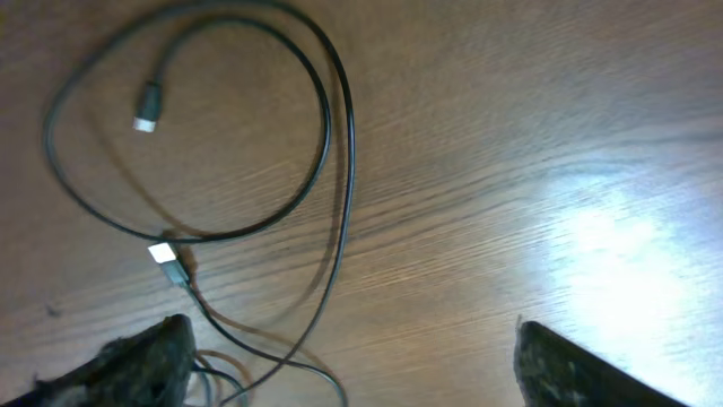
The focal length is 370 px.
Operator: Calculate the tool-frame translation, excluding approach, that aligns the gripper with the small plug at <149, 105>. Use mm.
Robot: left 116 millimetres, up 37 millimetres
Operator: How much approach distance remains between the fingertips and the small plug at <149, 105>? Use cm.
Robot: 13.2 centimetres
